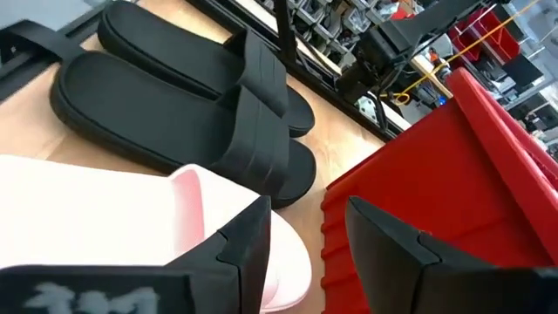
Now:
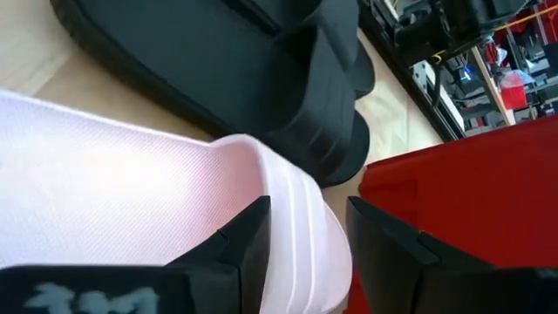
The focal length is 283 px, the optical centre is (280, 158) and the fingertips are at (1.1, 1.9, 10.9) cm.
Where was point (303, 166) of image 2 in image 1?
[250, 186]
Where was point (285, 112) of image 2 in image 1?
[225, 149]
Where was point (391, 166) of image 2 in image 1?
[343, 181]
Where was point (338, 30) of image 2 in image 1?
[264, 85]
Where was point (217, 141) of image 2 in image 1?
[173, 174]
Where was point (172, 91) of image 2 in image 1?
[137, 147]
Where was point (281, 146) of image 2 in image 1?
[225, 171]
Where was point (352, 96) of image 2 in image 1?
[285, 130]
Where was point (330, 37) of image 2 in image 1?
[256, 91]
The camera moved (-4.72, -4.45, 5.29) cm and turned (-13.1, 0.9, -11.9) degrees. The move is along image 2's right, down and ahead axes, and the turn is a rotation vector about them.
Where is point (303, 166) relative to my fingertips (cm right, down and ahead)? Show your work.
Match in image 1: (250, 186)
Lens distortion: small
Without the rotation = (250, 186) rotated by (13.1, -0.9, 11.9) degrees = (247, 114)
Disparity in x = 247 - 303 = -56 px
Pixels from centre = 247 - 280 = -33 px
Depth = (focal length × move right - pixels from centre × move ahead) / disparity = (283 × (-4.72) - (-33) × 5.29) / (-56) = (-1335.76 - (-174.57)) / (-56) = -1161.19 / (-56) = 20.7 cm
Right of the camera = (x - centre x) × depth / focal length = (303 - 280) × 20.7 / 283 = 1.7 cm
Down from the camera = (y - centre y) × depth / focal length = (166 - 158) × 20.7 / 283 = 0.6 cm
From the fingertips = (right, down, depth) - fingertips = (1.7, 0.6, 20.7) - (1.1, 1.9, 10.9) = (0.6, -1.3, 9.8) cm
Is that point where the fingertips would close? no
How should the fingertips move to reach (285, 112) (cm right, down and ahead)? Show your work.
Match in image 1: (225, 149)
Lens distortion: small
Without the rotation = (225, 149) rotated by (13.1, -0.9, 11.9) degrees = (228, 71)
Disparity in x = 228 - 285 = -57 px
Pixels from centre = 228 - 280 = -52 px
Depth = (focal length × move right - pixels from centre × move ahead) / disparity = (283 × (-4.72) - (-52) × 5.29) / (-57) = (-1335.76 - (-275.08)) / (-57) = -1060.68 / (-57) = 18.6 cm
Right of the camera = (x - centre x) × depth / focal length = (285 - 280) × 18.6 / 283 = 0.3 cm
Down from the camera = (y - centre y) × depth / focal length = (112 - 158) × 18.6 / 283 = -3.0 cm
From the fingertips = (right, down, depth) - fingertips = (0.3, -3.0, 18.6) - (1.1, 1.9, 10.9) = (-0.8, -4.9, 7.7) cm
Is that point where the fingertips would close? no
